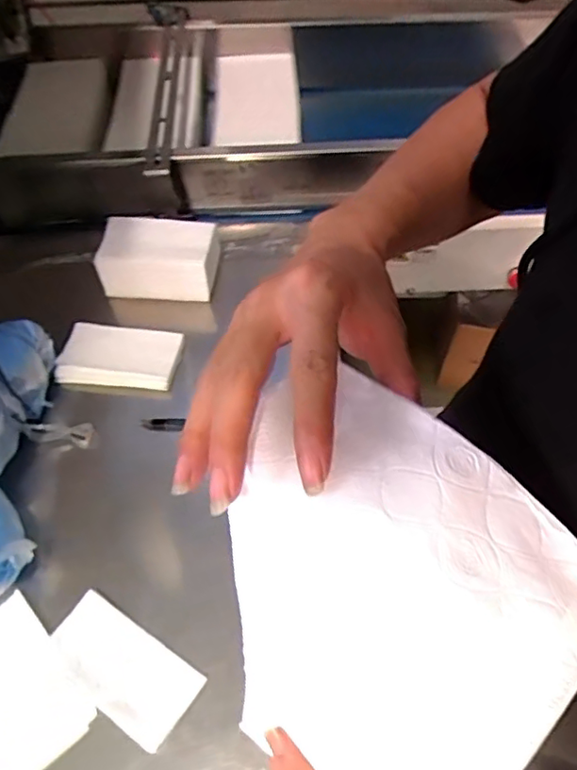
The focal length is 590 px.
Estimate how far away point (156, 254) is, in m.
0.80
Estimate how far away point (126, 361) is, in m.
0.78
